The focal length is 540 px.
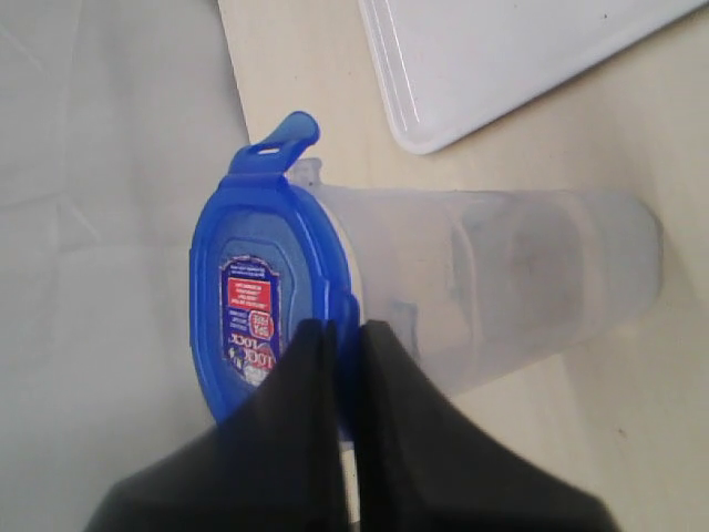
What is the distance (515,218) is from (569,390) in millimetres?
137

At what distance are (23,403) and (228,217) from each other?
333 mm

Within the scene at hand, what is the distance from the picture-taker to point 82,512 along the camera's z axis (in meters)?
0.40

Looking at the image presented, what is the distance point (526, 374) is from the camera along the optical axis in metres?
0.30

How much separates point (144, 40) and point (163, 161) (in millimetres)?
124

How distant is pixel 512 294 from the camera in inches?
6.88

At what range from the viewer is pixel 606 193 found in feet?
0.80

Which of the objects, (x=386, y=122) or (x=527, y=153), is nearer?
(x=527, y=153)

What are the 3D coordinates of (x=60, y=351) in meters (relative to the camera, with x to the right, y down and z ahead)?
(-0.222, 0.084, 0.419)

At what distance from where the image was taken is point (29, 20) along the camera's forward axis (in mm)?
474

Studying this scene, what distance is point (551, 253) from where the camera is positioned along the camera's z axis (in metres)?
0.19

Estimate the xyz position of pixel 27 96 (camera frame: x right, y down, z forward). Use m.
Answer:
(-0.269, -0.120, 0.457)

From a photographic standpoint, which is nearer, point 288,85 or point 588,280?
point 588,280

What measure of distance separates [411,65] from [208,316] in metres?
0.23

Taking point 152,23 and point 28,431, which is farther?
point 152,23

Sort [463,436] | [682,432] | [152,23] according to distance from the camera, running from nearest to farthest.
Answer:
[463,436] → [682,432] → [152,23]

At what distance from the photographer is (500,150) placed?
30.2cm

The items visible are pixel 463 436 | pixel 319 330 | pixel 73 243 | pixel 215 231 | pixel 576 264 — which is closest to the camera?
pixel 463 436

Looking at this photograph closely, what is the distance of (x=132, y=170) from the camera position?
0.49 meters

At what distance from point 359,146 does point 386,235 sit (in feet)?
0.88

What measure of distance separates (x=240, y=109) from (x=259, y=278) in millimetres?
446

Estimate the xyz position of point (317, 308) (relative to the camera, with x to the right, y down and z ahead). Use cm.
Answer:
(-0.8, 1.5, 12.6)

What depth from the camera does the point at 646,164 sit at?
0.789 ft
